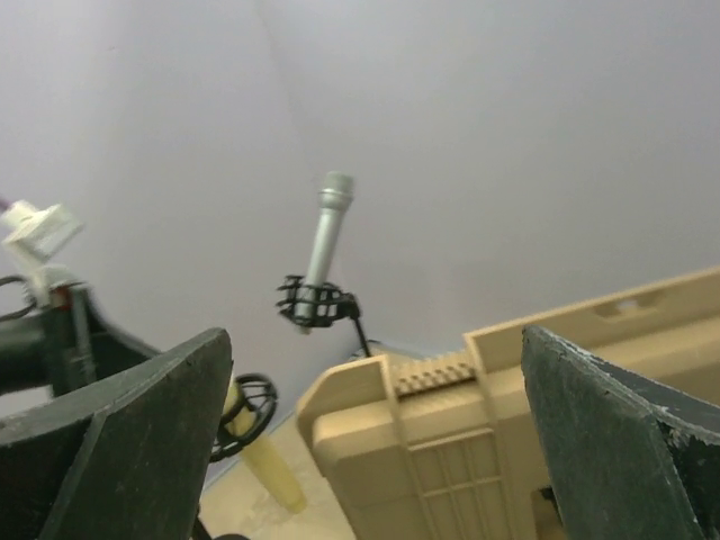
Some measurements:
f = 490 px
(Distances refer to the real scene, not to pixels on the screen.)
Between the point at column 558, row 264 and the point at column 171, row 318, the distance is 0.63m.
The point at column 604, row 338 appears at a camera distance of 0.29m.
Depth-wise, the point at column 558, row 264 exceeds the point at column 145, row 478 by 0.63m.
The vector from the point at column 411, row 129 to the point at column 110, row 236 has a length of 0.50m.
